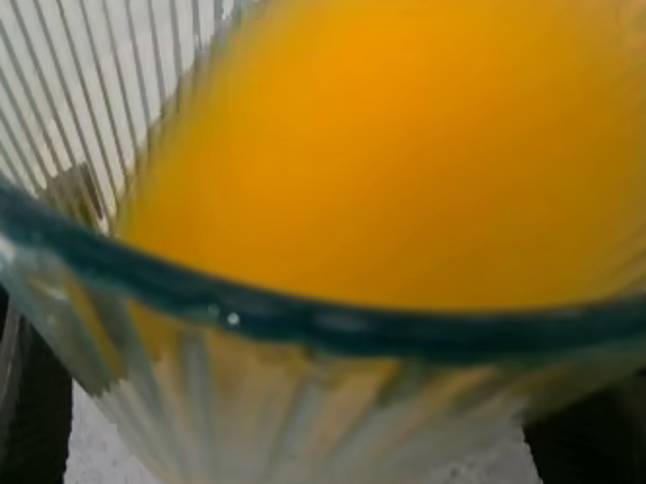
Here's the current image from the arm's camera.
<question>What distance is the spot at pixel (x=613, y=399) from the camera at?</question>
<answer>0.078 metres</answer>
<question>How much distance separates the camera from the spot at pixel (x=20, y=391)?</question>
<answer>0.072 metres</answer>
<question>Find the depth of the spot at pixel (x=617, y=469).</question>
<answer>0.079 metres</answer>
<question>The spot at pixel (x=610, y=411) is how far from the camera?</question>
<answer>0.079 metres</answer>
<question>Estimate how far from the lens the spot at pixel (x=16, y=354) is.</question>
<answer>0.075 metres</answer>
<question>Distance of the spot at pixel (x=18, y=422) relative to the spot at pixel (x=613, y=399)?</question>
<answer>0.069 metres</answer>
